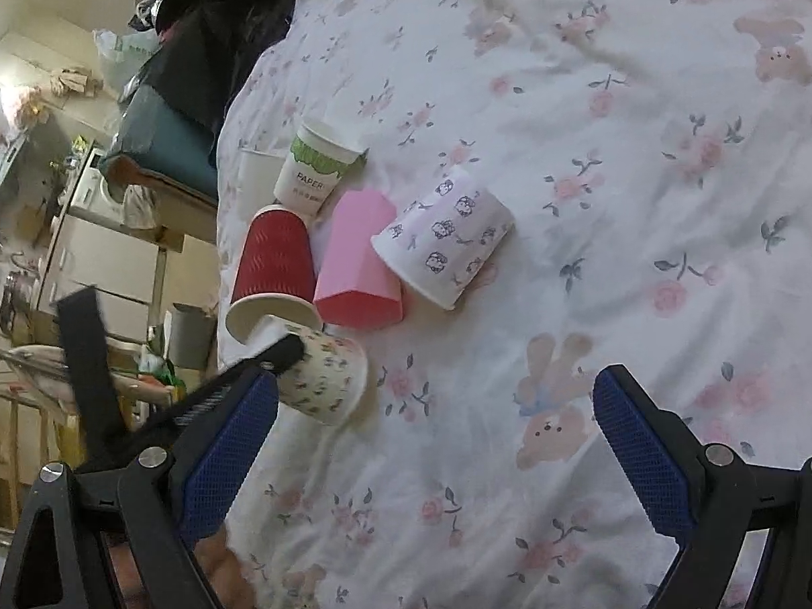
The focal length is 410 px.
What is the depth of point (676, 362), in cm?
18.3
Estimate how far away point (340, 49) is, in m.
0.527
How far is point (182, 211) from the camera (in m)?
0.914
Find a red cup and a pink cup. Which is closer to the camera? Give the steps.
Red cup: at (274, 277), depth ≈ 33.0 cm
Pink cup: at (360, 292), depth ≈ 27.2 cm
Depths: 27.2 < 33.0
Answer: pink cup
